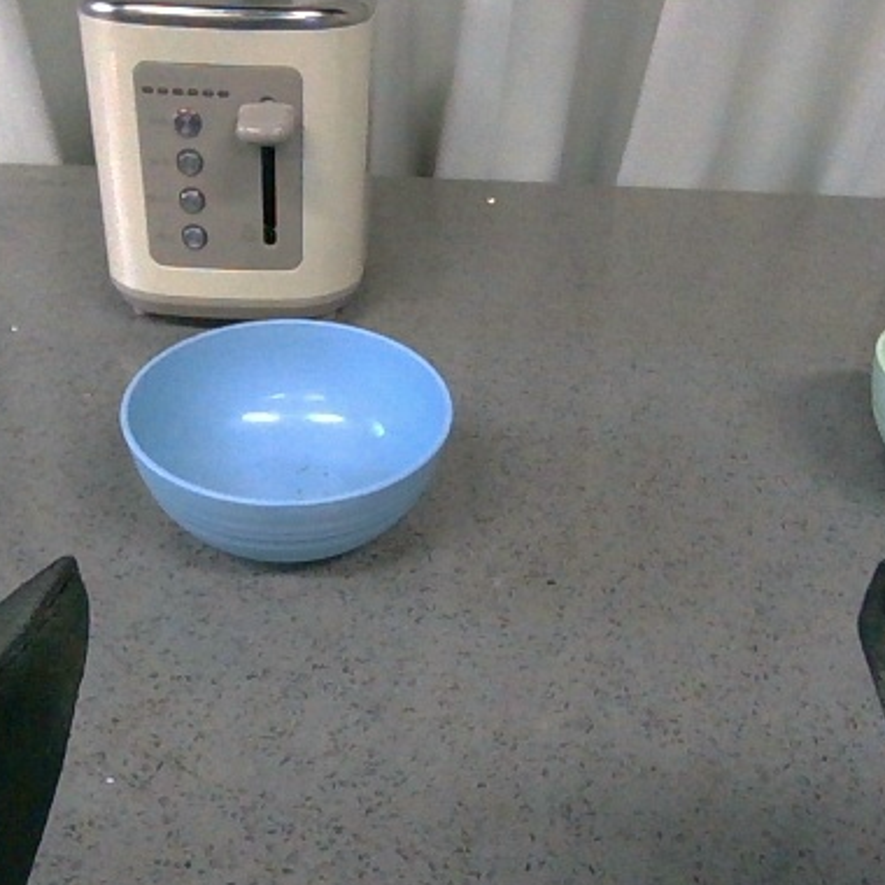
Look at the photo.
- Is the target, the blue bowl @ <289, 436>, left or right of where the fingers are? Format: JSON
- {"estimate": "left"}
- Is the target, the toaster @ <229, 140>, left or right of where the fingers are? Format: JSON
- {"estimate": "left"}
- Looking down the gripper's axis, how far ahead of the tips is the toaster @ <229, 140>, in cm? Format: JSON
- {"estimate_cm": 39.5}
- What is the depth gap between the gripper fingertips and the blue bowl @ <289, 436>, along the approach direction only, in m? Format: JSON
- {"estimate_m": 0.296}
